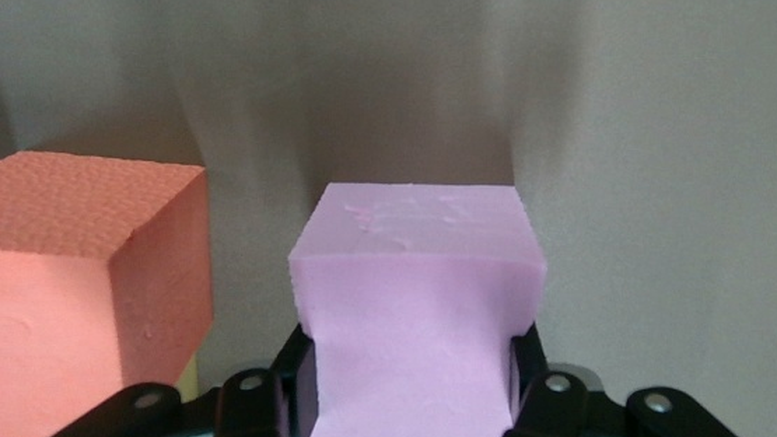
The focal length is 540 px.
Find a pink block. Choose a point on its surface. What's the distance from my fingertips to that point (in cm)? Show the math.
Where the fingertips would meet: pixel (418, 355), depth ≈ 16.4 cm
Pink block: pixel (417, 280), depth ≈ 13.2 cm
Ahead = object depth - fingertip depth = 13.2 - 16.4 = -3.2 cm
Right of the fingertips ≈ 0.2 cm
Down from the fingertips ≈ -3.1 cm
Total distance = √(ahead² + right² + down²) = √((-3.2)² + 0.2² + (-3.1)²) = 4.5 cm
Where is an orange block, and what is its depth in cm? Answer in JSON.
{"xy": [104, 236], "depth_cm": 13.2}
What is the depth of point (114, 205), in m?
0.15
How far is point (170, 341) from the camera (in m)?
0.16
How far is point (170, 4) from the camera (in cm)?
16.3
